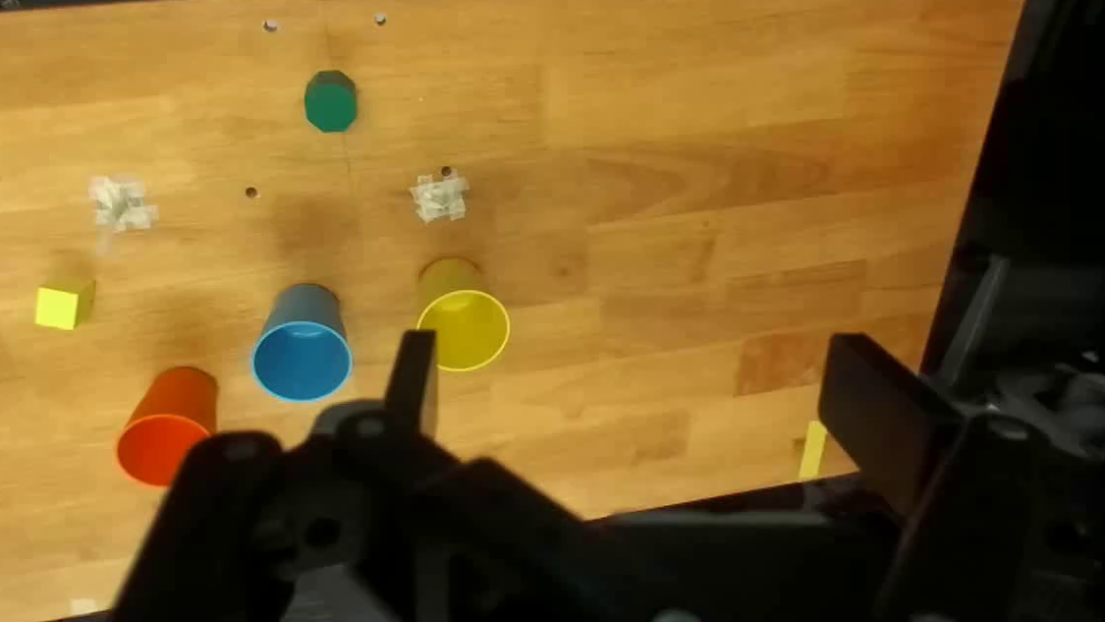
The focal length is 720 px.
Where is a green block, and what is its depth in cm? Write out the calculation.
Pixel: (331, 106)
Endpoints: (331, 70), (331, 132)
Size in the image = 132 - 70 = 62 px
Actual size: about 4.8 cm
Distance = focal length * actual size / size in the image = 720 * 4.8 / 62 = 55.7 cm
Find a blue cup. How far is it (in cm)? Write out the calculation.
Pixel: (302, 361)
Endpoints: (301, 284), (301, 402)
Size in the image = 402 - 284 = 118 px
Actual size: about 10.0 cm
Distance = focal length * actual size / size in the image = 720 * 10.0 / 118 = 61.0 cm
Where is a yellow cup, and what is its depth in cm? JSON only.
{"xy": [469, 327], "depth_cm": 63.3}
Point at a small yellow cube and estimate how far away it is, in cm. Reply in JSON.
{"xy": [65, 306], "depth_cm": 57.2}
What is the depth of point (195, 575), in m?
0.083
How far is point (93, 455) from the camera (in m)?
0.675
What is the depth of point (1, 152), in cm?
53.9
